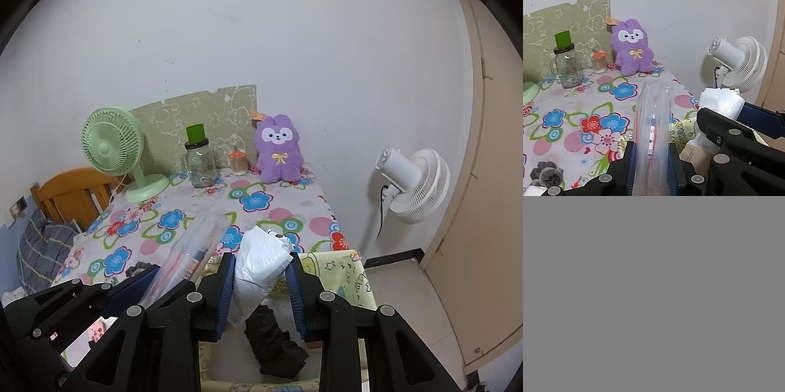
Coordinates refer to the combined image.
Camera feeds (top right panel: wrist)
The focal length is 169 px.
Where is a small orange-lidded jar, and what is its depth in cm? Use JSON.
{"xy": [599, 63], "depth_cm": 57.6}
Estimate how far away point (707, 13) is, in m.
0.687
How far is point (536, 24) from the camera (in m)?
0.476
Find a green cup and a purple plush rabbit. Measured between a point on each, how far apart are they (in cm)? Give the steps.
Green cup: pixel (563, 40), depth ≈ 44.3 cm
Purple plush rabbit: pixel (633, 49), depth ≈ 54.7 cm
Gap across the image ≈ 21.1 cm
Depth gap = 54.7 − 44.3 = 10.4 cm
Total distance = √(gap across the image² + depth gap²) = √(21.1² + 10.4²) = 23.5 cm
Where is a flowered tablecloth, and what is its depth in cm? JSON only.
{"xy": [560, 120], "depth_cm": 39.4}
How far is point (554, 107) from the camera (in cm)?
44.0
